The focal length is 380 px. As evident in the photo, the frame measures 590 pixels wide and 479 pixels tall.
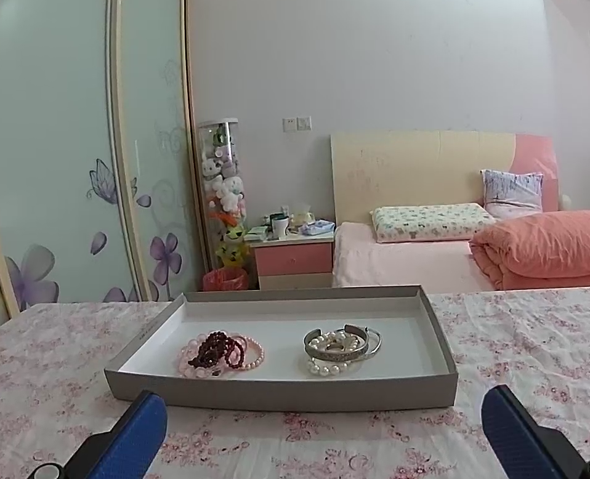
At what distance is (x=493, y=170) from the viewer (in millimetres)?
2086

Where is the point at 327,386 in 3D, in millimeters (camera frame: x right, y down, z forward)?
(25, 116, 284)

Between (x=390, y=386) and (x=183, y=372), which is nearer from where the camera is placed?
(x=390, y=386)

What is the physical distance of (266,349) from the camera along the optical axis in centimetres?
40.9

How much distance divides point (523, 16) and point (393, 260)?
6.626ft

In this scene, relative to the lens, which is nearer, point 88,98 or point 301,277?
point 88,98

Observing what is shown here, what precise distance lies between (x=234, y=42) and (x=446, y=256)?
1866mm

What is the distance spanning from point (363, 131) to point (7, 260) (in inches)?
79.07

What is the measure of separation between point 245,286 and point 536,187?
6.234ft

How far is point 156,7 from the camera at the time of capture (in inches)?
71.99

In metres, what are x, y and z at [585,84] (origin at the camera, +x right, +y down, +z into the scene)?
(2.015, -1.197, 1.960)

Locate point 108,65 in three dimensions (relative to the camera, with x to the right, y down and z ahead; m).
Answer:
(-0.865, -0.818, 1.471)

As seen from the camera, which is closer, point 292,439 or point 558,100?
point 292,439

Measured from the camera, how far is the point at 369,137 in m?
2.228

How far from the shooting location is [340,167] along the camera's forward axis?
227.5 centimetres

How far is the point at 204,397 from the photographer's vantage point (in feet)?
1.008

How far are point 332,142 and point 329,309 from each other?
1913mm

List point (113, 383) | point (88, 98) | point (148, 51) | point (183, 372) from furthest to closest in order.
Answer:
1. point (148, 51)
2. point (88, 98)
3. point (183, 372)
4. point (113, 383)

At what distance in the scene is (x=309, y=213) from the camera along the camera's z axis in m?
2.324

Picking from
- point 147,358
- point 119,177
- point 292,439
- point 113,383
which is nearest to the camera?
point 292,439

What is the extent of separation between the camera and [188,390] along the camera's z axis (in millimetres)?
308

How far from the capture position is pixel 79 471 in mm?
62

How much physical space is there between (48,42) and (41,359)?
49.76 inches
